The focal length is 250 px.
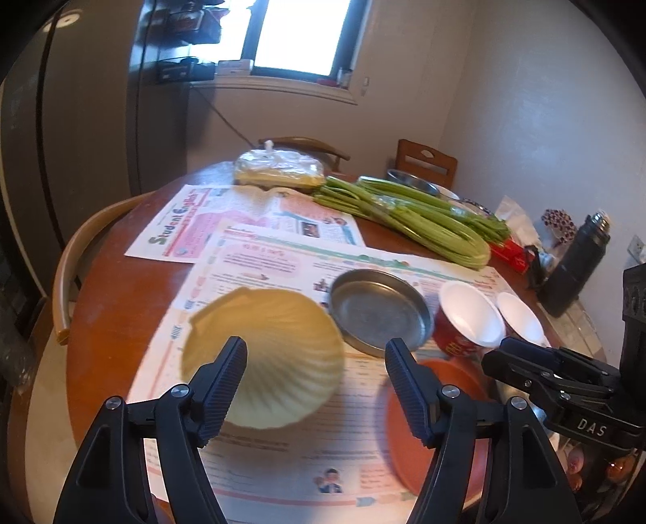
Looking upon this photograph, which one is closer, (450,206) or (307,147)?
(450,206)

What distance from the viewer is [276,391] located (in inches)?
7.64

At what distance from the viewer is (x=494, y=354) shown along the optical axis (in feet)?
0.420

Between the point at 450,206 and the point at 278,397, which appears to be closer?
the point at 278,397

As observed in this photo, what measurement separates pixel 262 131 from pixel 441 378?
137.6 centimetres

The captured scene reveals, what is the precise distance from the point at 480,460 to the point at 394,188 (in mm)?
591

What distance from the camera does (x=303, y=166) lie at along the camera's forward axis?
561 mm

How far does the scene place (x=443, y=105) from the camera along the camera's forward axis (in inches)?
45.65

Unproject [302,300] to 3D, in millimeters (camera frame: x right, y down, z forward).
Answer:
(-18, 26, 263)

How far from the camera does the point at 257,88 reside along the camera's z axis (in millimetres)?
1000

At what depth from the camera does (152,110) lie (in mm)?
606

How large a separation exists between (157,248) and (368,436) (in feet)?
1.173

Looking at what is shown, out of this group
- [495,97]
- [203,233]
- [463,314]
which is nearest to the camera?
[463,314]

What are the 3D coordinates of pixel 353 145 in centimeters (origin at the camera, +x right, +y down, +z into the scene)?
(20.2, -76.7, 130.7)

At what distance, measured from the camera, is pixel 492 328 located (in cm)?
26.7

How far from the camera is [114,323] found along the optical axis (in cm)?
20.4

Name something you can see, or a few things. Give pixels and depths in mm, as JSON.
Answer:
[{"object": "newspaper", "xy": [177, 233], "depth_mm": 344}, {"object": "shell plate", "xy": [274, 322], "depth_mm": 250}]

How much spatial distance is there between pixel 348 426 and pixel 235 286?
0.660 feet
